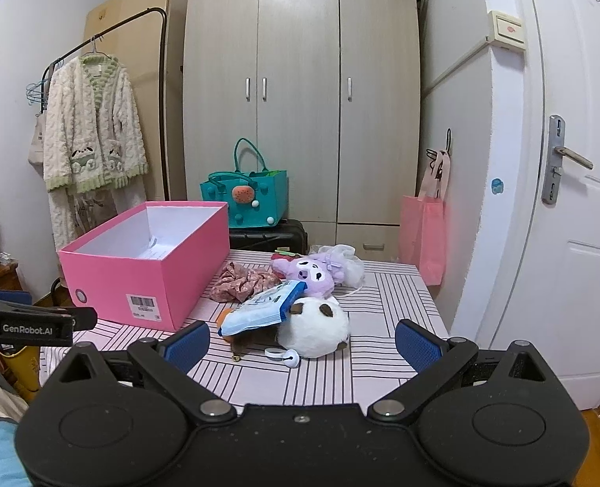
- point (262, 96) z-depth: 111.4 cm
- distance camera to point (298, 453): 4.3 cm
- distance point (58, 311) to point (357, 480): 20.2 cm
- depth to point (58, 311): 14.3 cm
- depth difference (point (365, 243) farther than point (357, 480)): 128.4 cm
